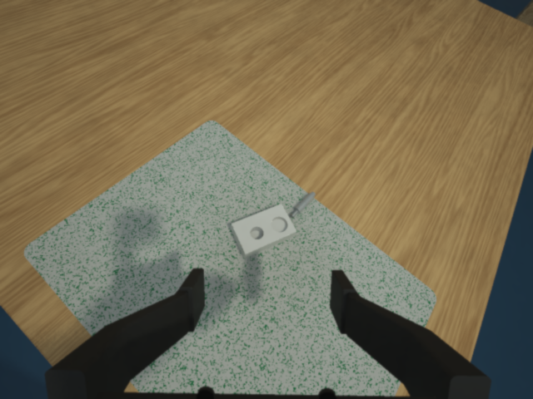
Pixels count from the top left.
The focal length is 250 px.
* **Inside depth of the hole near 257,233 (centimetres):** 1.3
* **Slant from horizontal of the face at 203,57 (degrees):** 0
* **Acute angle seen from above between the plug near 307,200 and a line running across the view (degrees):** 48
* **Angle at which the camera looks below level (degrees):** 62
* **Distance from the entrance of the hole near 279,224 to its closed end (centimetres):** 0.7
